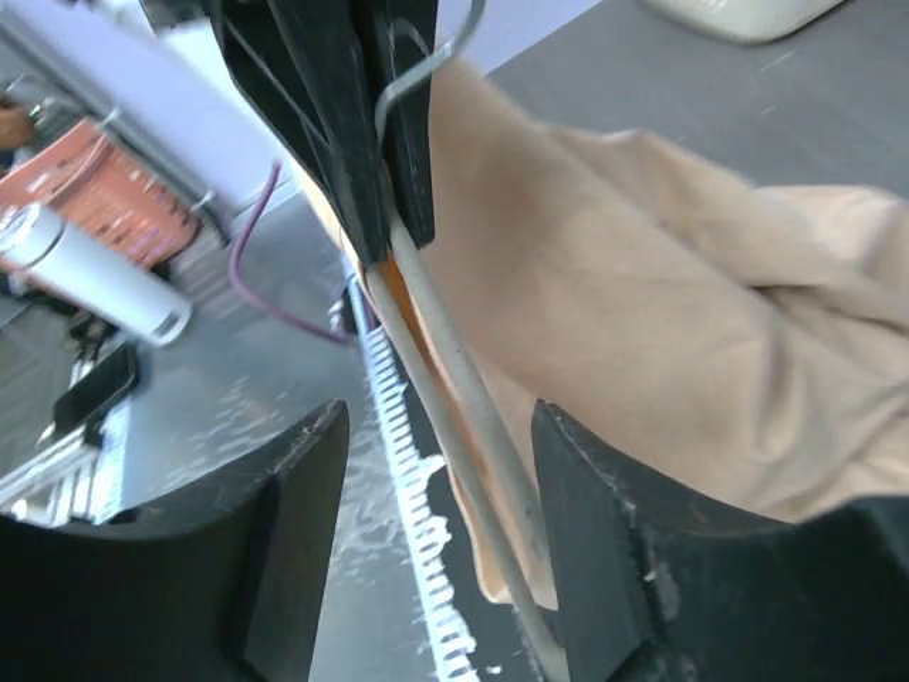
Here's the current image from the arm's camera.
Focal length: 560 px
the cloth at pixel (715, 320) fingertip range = 7.9 inches
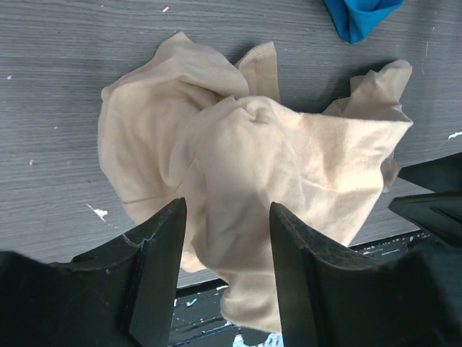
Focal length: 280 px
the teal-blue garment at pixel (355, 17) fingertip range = 9.4 inches
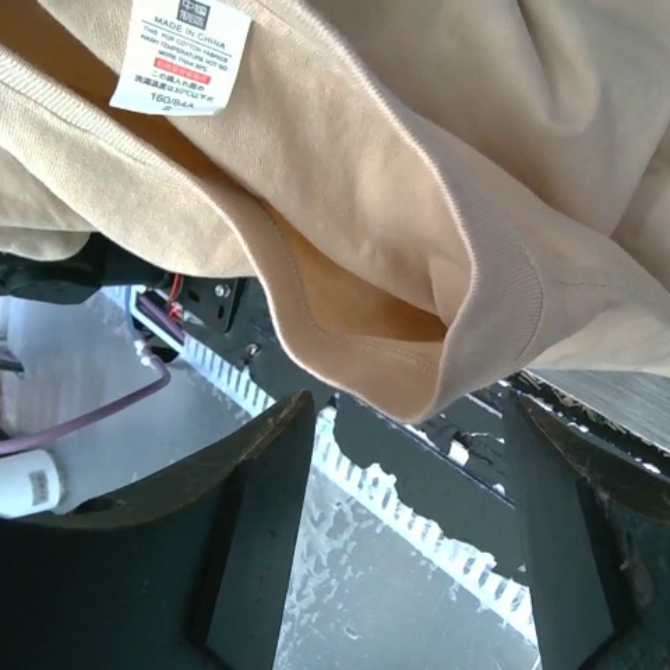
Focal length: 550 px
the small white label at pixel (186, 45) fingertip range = 4.1 inches
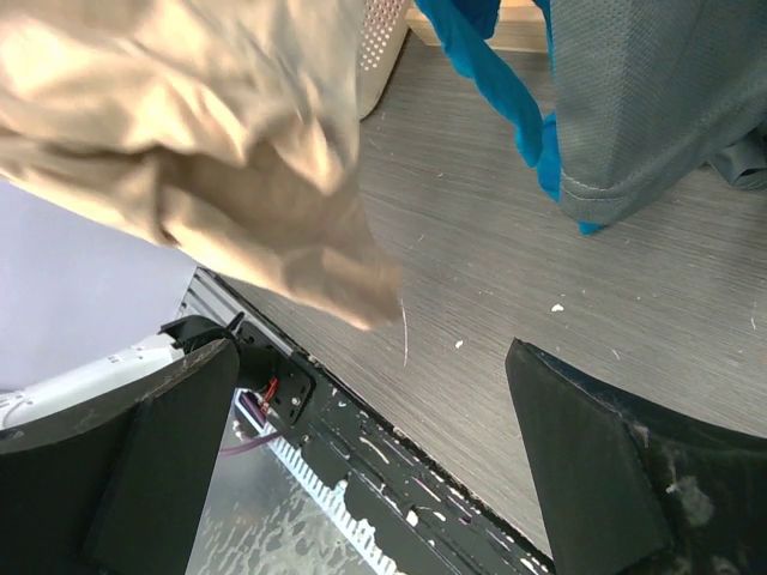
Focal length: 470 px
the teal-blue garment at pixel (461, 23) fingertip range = 5.8 inches
